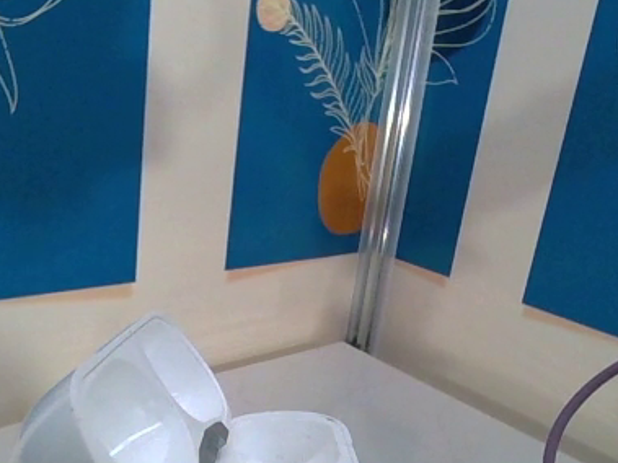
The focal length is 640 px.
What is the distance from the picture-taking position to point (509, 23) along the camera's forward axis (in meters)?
0.831

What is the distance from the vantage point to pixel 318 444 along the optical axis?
0.085 meters

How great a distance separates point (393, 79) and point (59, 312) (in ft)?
1.797

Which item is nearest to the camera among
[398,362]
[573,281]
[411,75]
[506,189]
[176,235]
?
[176,235]

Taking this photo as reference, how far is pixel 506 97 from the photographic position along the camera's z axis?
0.838m

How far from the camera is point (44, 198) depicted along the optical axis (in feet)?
2.010

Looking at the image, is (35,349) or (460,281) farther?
(460,281)

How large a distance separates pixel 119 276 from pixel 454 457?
411 millimetres

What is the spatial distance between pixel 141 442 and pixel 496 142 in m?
0.833

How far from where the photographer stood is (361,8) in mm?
855

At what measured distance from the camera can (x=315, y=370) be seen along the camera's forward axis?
84.0cm

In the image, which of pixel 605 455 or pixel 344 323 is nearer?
pixel 605 455

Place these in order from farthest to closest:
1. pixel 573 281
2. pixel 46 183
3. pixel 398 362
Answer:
1. pixel 398 362
2. pixel 573 281
3. pixel 46 183

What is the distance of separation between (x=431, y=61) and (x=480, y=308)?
34.6 cm

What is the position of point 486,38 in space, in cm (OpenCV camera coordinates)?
(22.6, -24.5, 85.2)

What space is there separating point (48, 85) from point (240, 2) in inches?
9.38

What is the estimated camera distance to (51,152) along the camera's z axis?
0.609 meters

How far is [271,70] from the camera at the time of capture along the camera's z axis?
2.539 feet

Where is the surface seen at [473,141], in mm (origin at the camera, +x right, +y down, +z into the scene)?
(216, -118, 871)

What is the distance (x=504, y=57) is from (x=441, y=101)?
10.2 centimetres

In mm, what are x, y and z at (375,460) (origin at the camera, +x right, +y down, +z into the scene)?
(69, 236, 646)

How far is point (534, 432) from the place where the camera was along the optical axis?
823 millimetres
